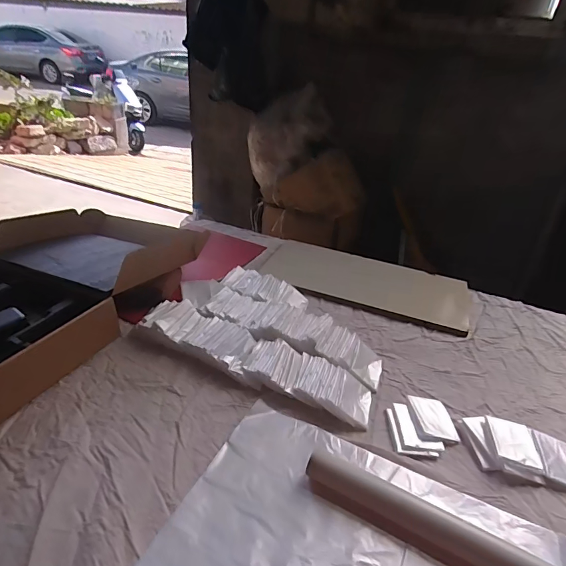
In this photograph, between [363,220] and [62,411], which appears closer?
[62,411]

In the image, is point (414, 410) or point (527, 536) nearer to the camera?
point (527, 536)

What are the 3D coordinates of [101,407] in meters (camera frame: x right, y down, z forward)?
(-0.283, 0.195, 0.630)

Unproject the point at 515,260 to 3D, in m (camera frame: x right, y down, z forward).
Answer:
(1.125, -0.108, 1.945)

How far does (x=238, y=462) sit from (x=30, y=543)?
251 mm

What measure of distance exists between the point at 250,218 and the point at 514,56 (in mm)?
1356

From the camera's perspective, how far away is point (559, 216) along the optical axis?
1727 mm

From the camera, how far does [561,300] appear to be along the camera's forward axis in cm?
172.8

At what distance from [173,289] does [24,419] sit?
365 millimetres

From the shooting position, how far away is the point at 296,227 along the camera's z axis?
71.41 inches

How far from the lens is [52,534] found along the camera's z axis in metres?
0.47

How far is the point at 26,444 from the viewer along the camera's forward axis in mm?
564

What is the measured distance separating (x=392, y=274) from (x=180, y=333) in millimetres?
571

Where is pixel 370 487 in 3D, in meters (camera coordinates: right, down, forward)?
(0.112, 0.263, 0.516)

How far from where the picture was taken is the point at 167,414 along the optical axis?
625 millimetres

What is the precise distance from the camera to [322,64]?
1.86m

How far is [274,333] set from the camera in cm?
74.4

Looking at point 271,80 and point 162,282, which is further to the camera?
point 271,80

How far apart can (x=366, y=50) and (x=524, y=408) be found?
1723mm

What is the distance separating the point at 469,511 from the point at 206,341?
467 millimetres

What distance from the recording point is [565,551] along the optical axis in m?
0.48

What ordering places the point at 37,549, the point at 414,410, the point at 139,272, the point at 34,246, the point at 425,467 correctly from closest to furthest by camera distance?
the point at 37,549
the point at 425,467
the point at 414,410
the point at 139,272
the point at 34,246

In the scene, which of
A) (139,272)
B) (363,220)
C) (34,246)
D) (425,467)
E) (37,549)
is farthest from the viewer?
(363,220)
